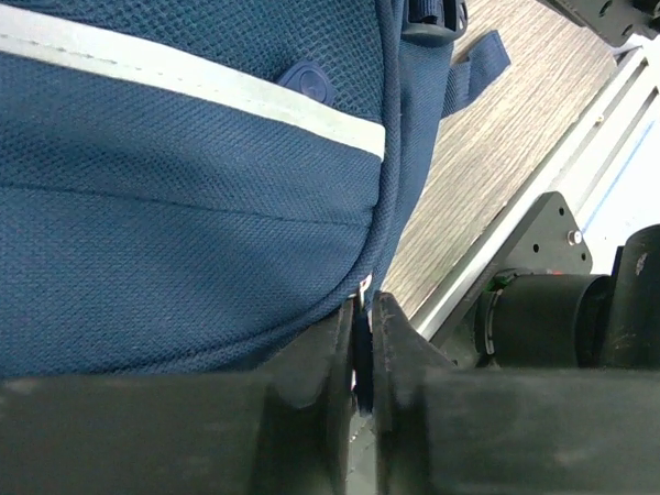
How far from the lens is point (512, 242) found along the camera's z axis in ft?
0.941

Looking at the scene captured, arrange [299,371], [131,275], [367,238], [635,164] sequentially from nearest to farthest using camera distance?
[299,371], [131,275], [367,238], [635,164]

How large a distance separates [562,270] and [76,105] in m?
0.298

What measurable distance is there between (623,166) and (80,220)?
40.6 centimetres

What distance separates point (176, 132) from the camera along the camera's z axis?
112 millimetres

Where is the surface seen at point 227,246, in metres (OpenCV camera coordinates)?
(-0.026, 0.000, 0.125)

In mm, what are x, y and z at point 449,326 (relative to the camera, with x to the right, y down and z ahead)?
(66, 43, 257)

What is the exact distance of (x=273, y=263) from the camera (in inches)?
5.10

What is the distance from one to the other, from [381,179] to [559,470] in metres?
0.120

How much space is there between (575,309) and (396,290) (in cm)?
8.8

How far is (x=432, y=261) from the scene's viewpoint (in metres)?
0.259

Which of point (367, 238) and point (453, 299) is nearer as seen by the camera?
point (367, 238)

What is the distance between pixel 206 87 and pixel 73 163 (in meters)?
0.033

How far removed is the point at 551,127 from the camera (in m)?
0.326

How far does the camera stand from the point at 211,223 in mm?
123

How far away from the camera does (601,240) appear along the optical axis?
1.153ft

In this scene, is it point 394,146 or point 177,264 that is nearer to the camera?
point 177,264

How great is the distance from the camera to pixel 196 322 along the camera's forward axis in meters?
0.125

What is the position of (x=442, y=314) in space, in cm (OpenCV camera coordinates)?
(6.3, 3.7, 26.0)

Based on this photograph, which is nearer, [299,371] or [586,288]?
[299,371]

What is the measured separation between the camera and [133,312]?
117 mm

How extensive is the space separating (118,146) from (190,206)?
0.021m

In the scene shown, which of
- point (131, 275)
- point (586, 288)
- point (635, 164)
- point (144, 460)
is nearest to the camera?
point (144, 460)
